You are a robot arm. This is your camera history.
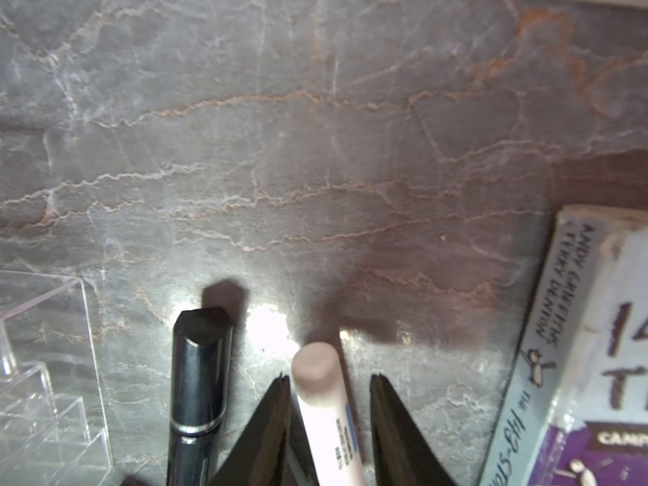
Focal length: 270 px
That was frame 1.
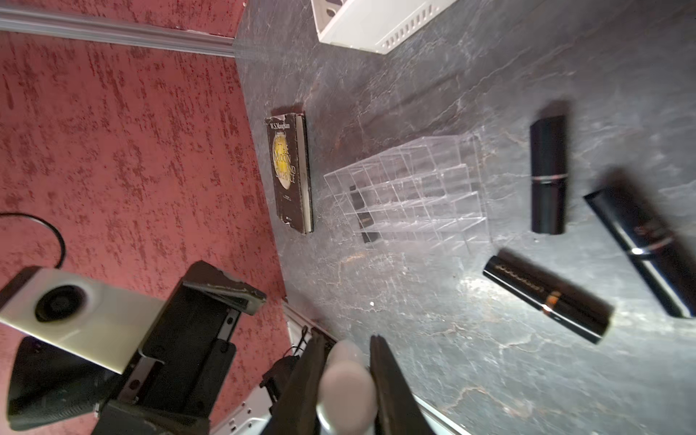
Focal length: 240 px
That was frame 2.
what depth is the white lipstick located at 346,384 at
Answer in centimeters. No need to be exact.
About 7 cm.
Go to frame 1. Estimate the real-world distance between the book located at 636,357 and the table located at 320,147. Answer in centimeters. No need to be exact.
Estimated: 12 cm.
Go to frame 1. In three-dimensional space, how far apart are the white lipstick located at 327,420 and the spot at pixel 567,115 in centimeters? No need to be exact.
Looks like 13 cm.
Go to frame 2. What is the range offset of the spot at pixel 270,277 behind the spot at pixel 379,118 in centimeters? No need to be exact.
About 46 cm.
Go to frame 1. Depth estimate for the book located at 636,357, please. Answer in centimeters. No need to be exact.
About 8 cm from the camera.
